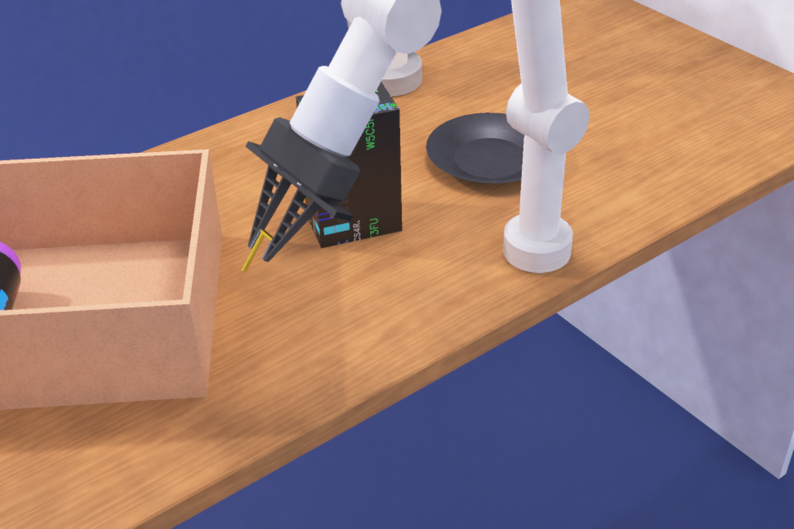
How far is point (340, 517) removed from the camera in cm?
183.9

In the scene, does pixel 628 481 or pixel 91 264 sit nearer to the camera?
pixel 91 264

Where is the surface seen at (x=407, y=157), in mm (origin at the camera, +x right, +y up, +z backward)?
(13, 137, -1371)

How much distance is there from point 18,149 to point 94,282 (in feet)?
5.762

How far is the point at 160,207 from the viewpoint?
1.210 m

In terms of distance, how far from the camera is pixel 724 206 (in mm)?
1287

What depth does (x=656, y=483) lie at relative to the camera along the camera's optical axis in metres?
1.884

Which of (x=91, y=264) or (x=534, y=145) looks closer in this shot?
(x=534, y=145)

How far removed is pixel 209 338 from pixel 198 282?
0.082 m

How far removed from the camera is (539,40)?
3.302 ft

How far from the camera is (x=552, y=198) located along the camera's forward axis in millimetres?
1137

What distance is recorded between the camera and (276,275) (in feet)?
3.904

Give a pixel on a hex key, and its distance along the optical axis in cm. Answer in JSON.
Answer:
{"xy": [255, 248], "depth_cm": 94.9}

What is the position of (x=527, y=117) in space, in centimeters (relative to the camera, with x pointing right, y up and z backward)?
(13.2, 14.8, -108.0)

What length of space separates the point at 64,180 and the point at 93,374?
26.6 centimetres

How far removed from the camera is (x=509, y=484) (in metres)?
1.887

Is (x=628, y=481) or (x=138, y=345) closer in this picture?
(x=138, y=345)

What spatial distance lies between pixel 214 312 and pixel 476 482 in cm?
88.9
